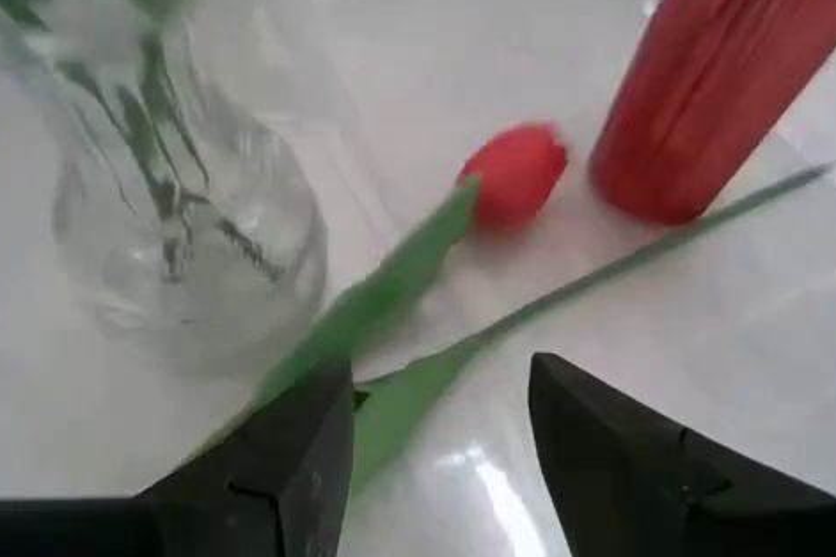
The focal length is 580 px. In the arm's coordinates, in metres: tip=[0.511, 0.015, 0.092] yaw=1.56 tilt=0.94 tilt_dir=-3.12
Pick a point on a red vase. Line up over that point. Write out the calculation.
Red vase: at (753, 22)
Going straight down, the gripper lands at: (430, 499)
Error right in the picture ≈ 0.091 m
Error up in the picture ≈ 0.106 m
Picture right, in the arm's axes = (cos(yaw), sin(yaw)) = (cos(1.56), sin(1.56)) = (0.011, 1.000)
Picture up, in the arm's axes = (-sin(yaw), cos(yaw)) = (-1.000, 0.011)
Move = error right · picture right + error up · picture up = 0.091 · (0.011, 1.000) + 0.106 · (-1.000, 0.011) = (-0.105, 0.092) m
Target = tip + move = (0.511, 0.015) + (-0.105, 0.092) = (0.406, 0.107) m
Length of the move = √((-0.105)² + 0.092²) = 0.140 m
Lined up before moving (within 0.02 m)? 0.140 ≥ 0.02, so no
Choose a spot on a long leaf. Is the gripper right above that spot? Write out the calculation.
Long leaf: at (405, 392)
Going straight down, the gripper lands at: (430, 499)
Error right in the picture ≈ -0.007 m
Error up in the picture ≈ 0.034 m
Picture right, in the arm's axes = (cos(yaw), sin(yaw)) = (cos(1.56), sin(1.56)) = (0.011, 1.000)
Picture up, in the arm's axes = (-sin(yaw), cos(yaw)) = (-1.000, 0.011)
Move = error right · picture right + error up · picture up = -0.007 · (0.011, 1.000) + 0.034 · (-1.000, 0.011) = (-0.034, -0.007) m
Target = tip + move = (0.511, 0.015) + (-0.034, -0.007) = (0.477, 0.008) m
Length of the move = √((-0.034)² + (-0.007)²) = 0.035 m
Lined up (within 0.02 m)? 0.035 ≥ 0.02, so no
